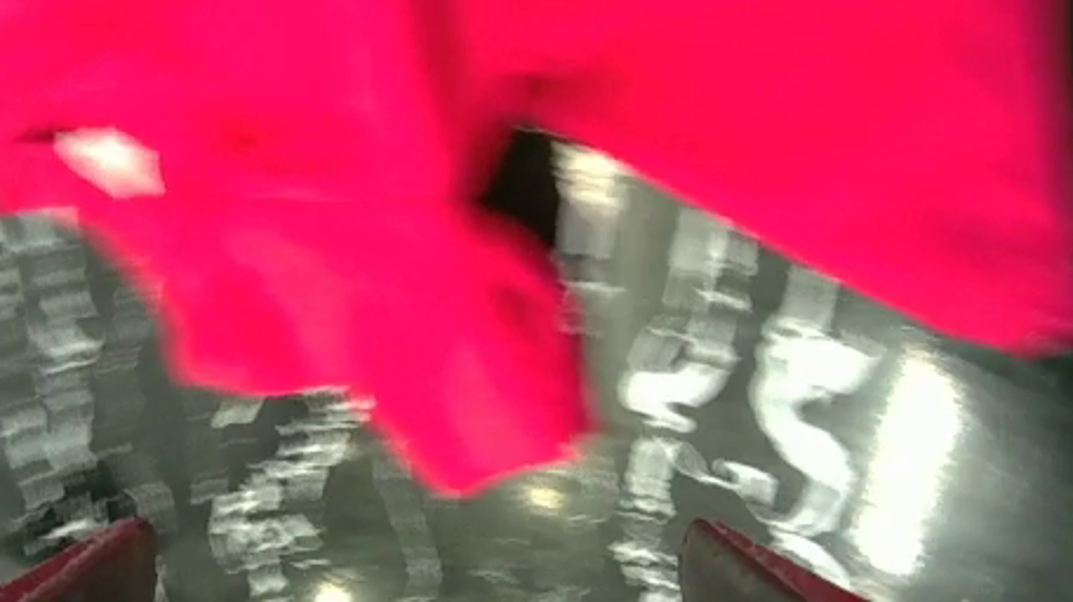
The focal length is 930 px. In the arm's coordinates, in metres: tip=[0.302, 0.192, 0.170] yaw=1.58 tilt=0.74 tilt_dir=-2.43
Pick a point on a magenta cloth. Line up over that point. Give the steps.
Magenta cloth: at (810, 38)
Going straight down, the gripper lands at: (691, 335)
Error right in the picture ~ 0.028 m
Error up in the picture ~ 0.083 m
Picture right, in the arm's axes = (cos(yaw), sin(yaw)) = (cos(1.58), sin(1.58)) = (-0.009, 1.000)
Picture up, in the arm's axes = (-sin(yaw), cos(yaw)) = (-1.000, -0.009)
Move = error right * picture right + error up * picture up = 0.028 * (-0.009, 1.000) + 0.083 * (-1.000, -0.009) = (-0.083, 0.027) m
New position = tip + move = (0.302, 0.192) + (-0.083, 0.027) = (0.219, 0.219) m
Distance to move = sqrt((-0.083)**2 + 0.027**2) = 0.087 m
Already lined up (within 0.02 m)? 0.087 >= 0.02, so no
